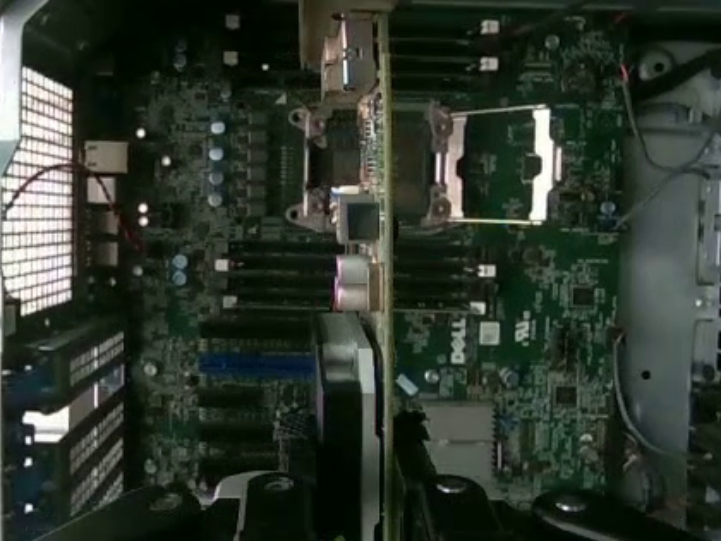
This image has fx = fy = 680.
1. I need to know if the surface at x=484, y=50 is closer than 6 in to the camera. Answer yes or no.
no
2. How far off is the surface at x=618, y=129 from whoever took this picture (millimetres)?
398 mm
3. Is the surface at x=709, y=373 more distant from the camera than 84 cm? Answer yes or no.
no
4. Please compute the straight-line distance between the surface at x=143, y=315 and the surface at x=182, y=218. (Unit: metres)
0.062 m
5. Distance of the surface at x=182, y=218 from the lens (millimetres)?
387 mm
